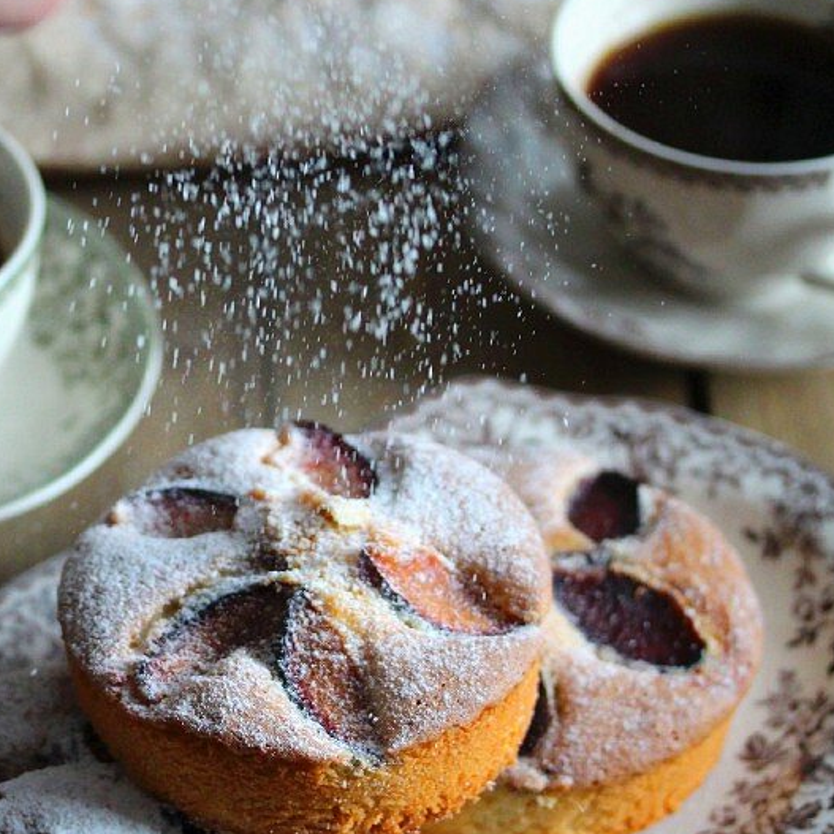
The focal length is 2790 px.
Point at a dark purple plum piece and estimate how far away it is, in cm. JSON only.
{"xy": [325, 674], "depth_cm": 48.8}
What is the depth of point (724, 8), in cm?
67.5
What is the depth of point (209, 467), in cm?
53.7
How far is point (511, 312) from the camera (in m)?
0.663
